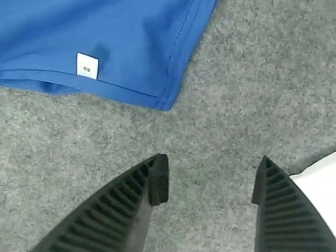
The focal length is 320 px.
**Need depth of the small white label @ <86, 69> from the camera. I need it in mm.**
Its depth is about 241mm.

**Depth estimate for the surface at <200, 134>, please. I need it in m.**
Depth: 0.273m.

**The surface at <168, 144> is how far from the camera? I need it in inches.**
Looks like 10.7in.

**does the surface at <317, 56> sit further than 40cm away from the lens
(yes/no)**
No

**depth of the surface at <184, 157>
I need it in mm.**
About 276mm.

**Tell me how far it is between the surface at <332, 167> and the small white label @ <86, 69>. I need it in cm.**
Around 21.9cm.

